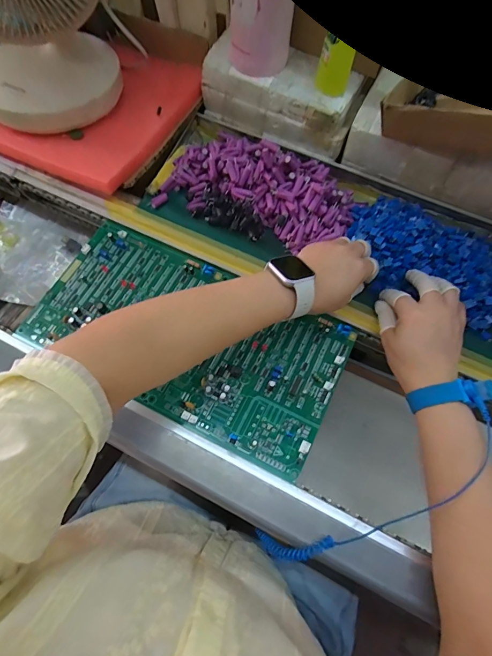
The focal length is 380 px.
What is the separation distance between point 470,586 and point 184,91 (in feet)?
2.187

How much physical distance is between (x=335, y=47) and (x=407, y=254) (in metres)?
0.265

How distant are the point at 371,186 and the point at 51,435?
481mm

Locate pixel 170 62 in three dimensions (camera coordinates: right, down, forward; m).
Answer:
(-0.112, -0.395, 0.566)

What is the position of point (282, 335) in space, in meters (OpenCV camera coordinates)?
(0.043, 0.008, 0.445)

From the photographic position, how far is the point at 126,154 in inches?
19.59

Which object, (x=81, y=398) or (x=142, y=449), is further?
(x=142, y=449)

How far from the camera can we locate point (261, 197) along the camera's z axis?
491 mm

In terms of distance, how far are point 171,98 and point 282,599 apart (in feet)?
2.075

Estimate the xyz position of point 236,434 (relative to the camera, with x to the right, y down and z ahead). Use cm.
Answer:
(-1.0, 11.2, 39.9)

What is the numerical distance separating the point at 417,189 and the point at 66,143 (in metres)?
0.482

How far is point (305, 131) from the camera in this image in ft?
1.776

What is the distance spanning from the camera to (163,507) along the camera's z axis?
1.523ft

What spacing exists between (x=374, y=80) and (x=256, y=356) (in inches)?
16.85

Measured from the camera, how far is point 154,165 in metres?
0.527

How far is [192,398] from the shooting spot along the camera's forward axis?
41.3 cm

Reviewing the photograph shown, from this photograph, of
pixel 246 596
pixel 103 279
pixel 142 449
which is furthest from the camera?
pixel 103 279

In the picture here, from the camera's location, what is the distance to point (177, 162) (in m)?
0.516

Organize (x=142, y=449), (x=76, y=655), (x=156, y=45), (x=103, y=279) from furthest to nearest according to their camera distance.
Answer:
(x=156, y=45) > (x=103, y=279) > (x=142, y=449) > (x=76, y=655)

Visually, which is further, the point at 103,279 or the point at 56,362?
the point at 103,279

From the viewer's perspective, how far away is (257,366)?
0.430 metres

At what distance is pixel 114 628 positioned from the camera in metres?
0.227

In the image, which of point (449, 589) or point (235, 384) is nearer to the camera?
point (449, 589)
